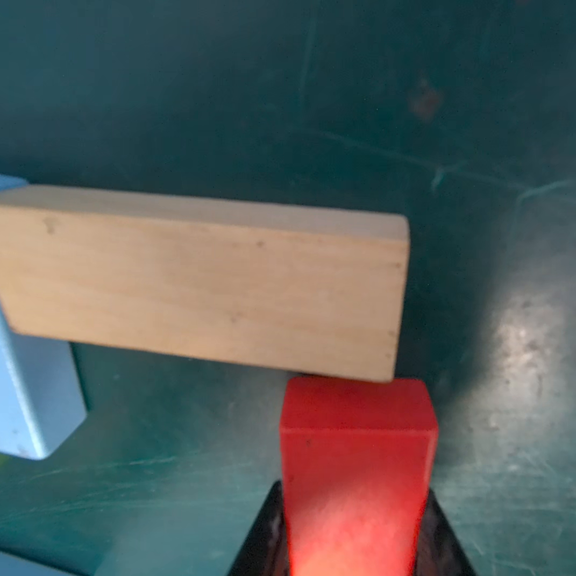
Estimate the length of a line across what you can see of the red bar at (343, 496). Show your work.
Actual span ≈ 2.8 cm
Opposite edges: (283, 496), (426, 497)
Span in the image = √((426 - 283)² + (497 - 496)²) = 143 px
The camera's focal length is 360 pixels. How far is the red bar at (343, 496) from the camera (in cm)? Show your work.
Depth = focal length × actual span / span in the image = 360 × 2.8 / 143 = 7.0 cm
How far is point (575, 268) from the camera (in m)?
0.066
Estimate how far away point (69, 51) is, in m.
0.063
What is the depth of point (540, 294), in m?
0.069
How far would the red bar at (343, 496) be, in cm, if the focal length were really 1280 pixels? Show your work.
Depth = focal length × actual span / span in the image = 1280 × 2.8 / 143 = 25.1 cm
